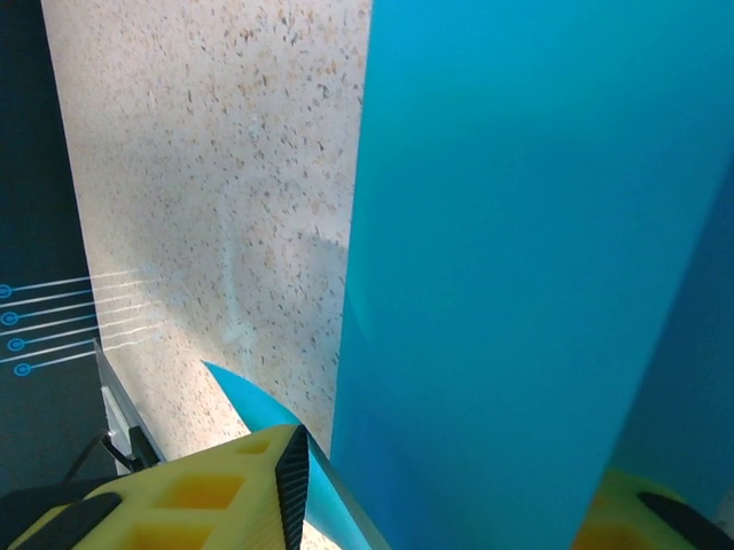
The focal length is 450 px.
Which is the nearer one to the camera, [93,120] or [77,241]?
[93,120]

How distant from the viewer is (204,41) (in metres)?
0.183

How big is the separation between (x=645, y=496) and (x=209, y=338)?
0.225 meters

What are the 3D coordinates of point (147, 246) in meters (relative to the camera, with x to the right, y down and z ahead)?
(-0.155, -0.023, 0.314)

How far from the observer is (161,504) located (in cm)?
6.2

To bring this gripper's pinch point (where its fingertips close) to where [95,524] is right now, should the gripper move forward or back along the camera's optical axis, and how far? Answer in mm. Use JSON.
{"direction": "back", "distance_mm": 37}

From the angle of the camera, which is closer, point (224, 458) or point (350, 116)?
point (224, 458)

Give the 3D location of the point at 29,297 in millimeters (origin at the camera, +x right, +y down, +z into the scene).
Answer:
(-433, 23, 566)

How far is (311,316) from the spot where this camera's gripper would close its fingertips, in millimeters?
71

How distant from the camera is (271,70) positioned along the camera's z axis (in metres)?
0.148

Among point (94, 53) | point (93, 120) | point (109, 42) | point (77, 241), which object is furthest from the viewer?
point (77, 241)

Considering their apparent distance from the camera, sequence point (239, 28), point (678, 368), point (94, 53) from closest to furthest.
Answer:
point (678, 368) < point (239, 28) < point (94, 53)

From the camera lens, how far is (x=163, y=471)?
69 millimetres

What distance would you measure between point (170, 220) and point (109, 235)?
0.636ft

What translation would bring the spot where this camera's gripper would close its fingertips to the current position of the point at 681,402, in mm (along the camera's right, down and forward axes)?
(48, -15, -23)

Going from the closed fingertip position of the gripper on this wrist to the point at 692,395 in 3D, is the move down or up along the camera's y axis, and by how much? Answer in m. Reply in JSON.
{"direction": "up", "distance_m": 0.017}

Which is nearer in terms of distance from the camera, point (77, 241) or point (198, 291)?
point (198, 291)

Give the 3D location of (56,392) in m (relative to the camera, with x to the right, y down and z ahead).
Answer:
(-0.436, 0.158, 0.622)

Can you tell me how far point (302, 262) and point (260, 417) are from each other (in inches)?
2.30

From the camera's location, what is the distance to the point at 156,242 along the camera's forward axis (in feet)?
0.961

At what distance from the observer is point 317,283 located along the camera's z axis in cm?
15.1

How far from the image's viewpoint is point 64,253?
573 mm

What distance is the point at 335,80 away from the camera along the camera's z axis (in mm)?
124

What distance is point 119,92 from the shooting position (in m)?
0.296

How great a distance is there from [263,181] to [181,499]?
0.121 meters

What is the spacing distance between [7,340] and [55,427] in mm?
151

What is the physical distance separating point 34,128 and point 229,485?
61.4 centimetres
